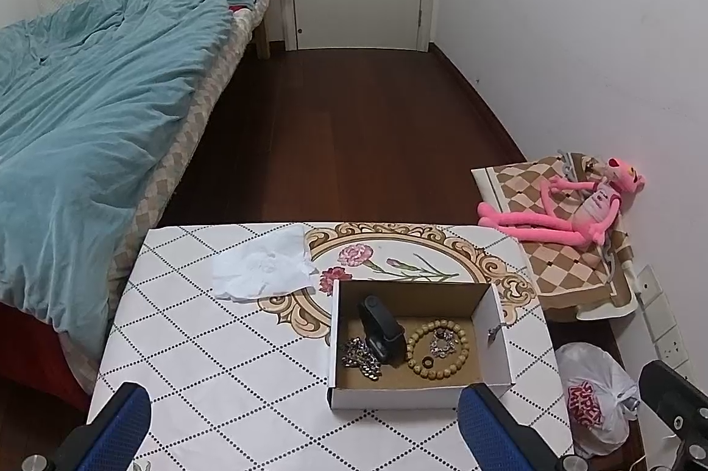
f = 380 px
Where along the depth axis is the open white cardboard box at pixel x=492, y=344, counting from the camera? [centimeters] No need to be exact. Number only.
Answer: 36
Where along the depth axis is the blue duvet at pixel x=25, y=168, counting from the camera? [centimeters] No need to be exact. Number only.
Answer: 40
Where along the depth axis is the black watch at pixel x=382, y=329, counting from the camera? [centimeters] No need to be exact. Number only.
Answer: 37
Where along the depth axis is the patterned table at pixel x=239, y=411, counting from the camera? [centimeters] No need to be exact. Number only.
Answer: 37
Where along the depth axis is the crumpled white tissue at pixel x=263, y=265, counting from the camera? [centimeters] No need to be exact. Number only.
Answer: 48
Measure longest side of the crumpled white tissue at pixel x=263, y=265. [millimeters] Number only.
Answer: 133
